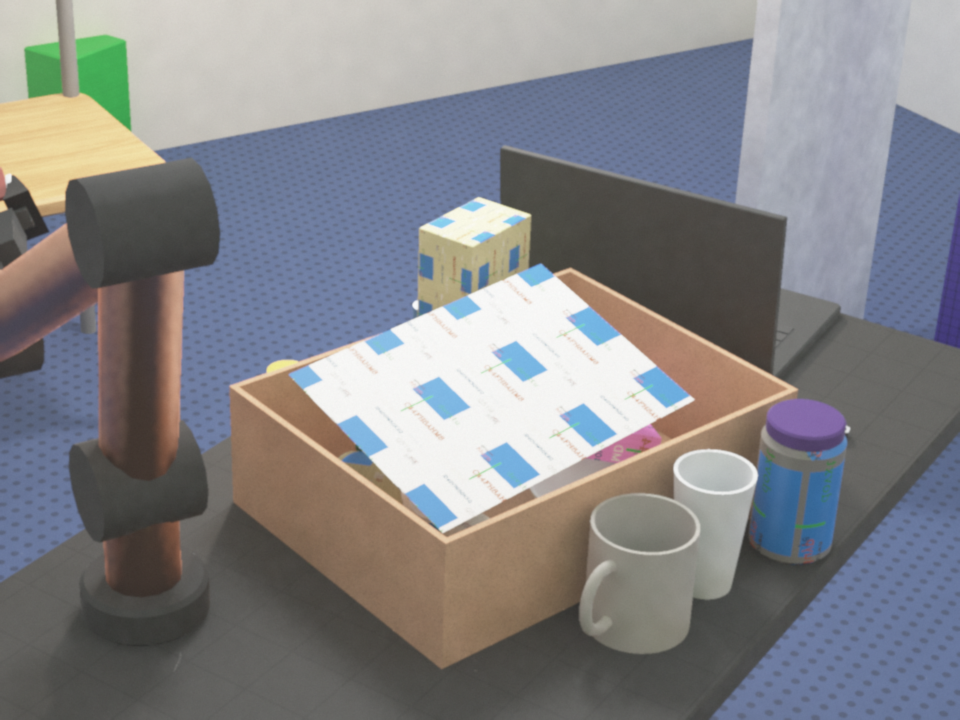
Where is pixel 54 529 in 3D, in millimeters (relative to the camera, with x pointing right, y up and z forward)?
(-655, -261, 2858)

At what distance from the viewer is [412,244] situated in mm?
3798

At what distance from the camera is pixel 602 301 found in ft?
5.936

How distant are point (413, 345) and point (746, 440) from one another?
1.000 feet

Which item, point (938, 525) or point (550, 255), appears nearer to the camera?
point (550, 255)

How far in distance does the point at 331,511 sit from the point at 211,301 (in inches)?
81.06

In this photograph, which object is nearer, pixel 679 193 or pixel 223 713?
pixel 223 713

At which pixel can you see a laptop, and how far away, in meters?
(669, 254), 1.856 meters

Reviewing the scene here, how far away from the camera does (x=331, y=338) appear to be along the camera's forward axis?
3432 millimetres

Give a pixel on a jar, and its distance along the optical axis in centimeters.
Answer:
[798,481], 156.8 centimeters

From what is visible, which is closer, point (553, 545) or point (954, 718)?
point (553, 545)

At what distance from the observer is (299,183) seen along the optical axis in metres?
4.049

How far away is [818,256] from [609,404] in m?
1.570

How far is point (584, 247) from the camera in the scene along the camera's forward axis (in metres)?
1.907

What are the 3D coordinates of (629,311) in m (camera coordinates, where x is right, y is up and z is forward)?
(0.143, 0.047, 1.782)

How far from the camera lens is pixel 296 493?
5.166ft

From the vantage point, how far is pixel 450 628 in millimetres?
1459

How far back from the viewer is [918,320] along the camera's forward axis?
3580 millimetres

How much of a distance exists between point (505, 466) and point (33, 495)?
5.124 ft
